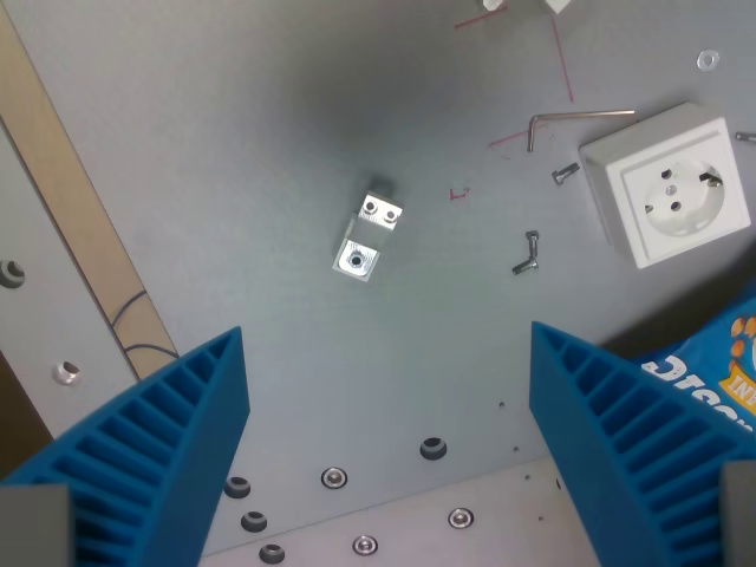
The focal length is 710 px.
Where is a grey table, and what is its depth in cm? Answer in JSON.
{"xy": [236, 178], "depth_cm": 32.6}
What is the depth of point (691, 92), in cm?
31.8
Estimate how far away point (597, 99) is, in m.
0.318
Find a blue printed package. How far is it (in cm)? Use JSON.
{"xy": [710, 367], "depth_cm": 33.2}
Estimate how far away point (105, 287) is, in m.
0.345
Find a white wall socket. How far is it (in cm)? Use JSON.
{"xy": [669, 183], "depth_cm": 31.1}
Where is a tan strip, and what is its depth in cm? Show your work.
Pixel: (65, 189)
Endpoints: (43, 203), (89, 180)
Apparent span = √((89 − 43)² + (203 − 180)²) = 51 px
Real span ≈ 2.4 cm
Depth = focal length × real span / apparent span = 710 × 2.4 / 51 = 33.4 cm
